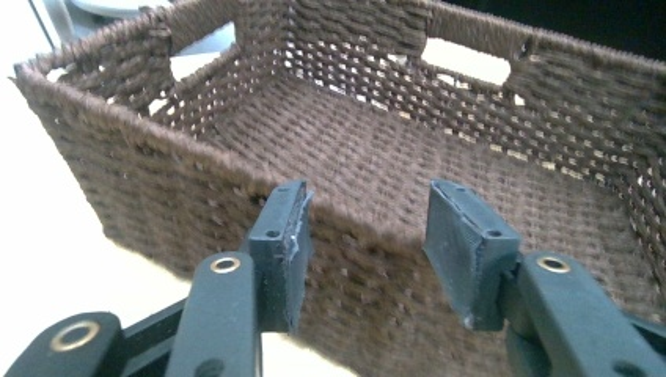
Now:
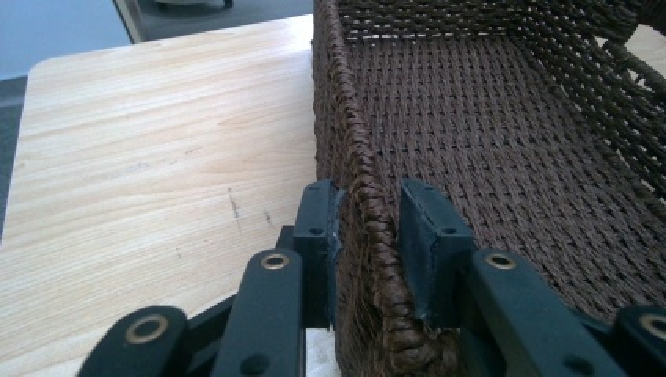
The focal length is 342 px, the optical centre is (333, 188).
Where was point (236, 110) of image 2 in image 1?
hidden
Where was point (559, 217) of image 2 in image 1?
hidden
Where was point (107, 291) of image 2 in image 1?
out of view
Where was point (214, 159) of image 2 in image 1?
[93, 230]
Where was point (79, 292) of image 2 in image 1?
out of view
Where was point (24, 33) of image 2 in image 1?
out of view
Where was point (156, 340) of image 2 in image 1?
on the gripper
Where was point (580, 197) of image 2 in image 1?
hidden
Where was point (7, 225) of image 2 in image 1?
out of view
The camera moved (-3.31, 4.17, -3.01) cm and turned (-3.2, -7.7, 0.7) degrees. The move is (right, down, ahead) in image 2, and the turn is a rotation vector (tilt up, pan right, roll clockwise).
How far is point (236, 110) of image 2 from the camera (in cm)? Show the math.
Match in image 1: hidden, so can't triangulate
Estimated depth ~ 32.8 cm
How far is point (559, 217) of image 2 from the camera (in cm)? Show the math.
Match in image 1: hidden, so can't triangulate
Estimated depth ~ 23.9 cm
